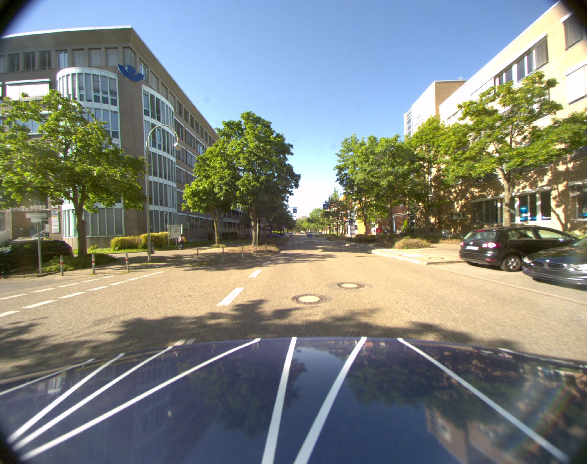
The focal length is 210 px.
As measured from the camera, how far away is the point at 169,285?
7287 mm

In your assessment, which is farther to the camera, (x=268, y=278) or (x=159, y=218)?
(x=159, y=218)

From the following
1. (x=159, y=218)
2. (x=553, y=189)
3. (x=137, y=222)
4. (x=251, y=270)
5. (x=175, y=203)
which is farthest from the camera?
(x=175, y=203)

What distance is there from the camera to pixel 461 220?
2292cm

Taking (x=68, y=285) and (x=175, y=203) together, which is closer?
(x=68, y=285)

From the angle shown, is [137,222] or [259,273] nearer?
[259,273]

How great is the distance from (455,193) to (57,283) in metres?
32.8

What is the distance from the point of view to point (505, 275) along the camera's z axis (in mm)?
7201

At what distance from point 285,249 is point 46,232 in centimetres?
2763

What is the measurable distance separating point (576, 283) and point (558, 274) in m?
0.37

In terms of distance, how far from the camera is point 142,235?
64.3 ft

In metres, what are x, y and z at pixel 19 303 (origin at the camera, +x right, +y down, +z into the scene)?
(-7.62, 1.90, 5.71)

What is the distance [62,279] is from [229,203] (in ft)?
49.6

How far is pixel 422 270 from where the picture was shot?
8826 millimetres

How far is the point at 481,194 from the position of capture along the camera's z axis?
66.8ft

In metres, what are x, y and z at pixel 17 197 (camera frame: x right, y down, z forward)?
(-17.79, -2.33, 13.21)

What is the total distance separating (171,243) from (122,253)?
4.55 metres

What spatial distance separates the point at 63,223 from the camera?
899 inches

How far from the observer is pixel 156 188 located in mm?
25342

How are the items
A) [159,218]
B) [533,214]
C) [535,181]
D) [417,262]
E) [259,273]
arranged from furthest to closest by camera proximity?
1. [159,218]
2. [533,214]
3. [535,181]
4. [417,262]
5. [259,273]

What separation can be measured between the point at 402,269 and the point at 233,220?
4921 centimetres

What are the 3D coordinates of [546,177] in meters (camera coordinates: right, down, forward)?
(18.38, -4.15, 15.04)

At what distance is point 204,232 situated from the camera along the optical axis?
39.2 m
